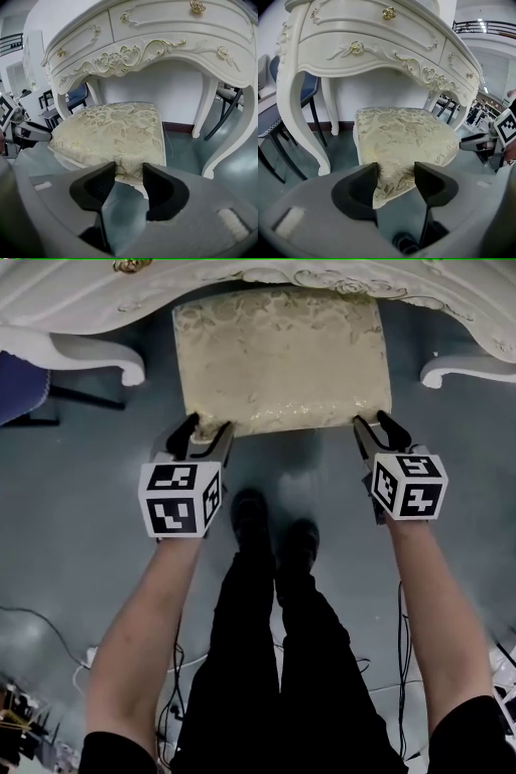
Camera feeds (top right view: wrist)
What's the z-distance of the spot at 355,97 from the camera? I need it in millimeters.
541 millimeters

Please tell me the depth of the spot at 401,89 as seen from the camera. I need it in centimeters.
59.5 centimeters

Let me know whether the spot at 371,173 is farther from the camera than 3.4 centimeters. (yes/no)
yes

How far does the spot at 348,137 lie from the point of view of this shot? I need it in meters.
0.636 meters

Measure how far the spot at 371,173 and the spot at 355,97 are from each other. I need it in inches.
23.4 inches

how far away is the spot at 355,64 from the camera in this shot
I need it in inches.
4.9 inches

